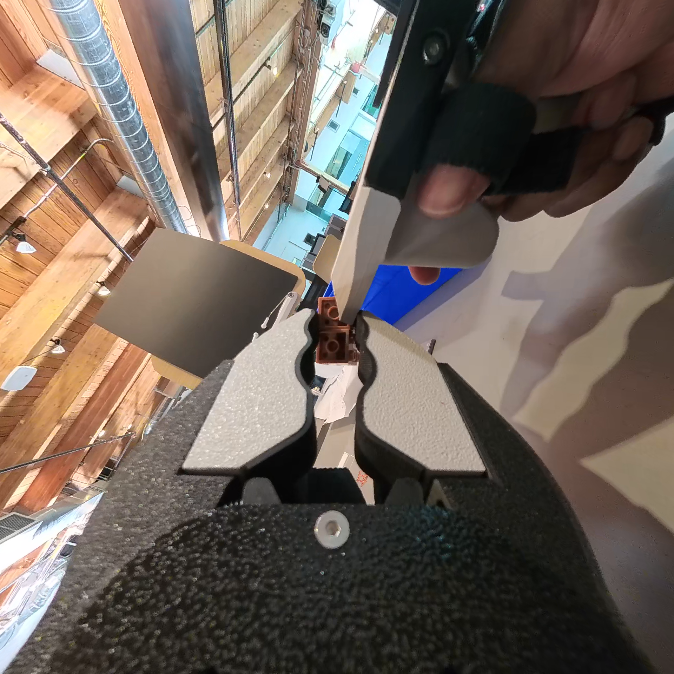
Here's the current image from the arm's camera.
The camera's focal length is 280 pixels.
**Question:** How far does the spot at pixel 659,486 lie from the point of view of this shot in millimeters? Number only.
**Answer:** 92

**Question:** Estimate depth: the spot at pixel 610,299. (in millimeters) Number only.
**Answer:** 135

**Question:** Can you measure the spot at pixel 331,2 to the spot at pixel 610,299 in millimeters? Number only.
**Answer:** 6457

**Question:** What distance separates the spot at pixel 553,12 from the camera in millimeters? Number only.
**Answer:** 74

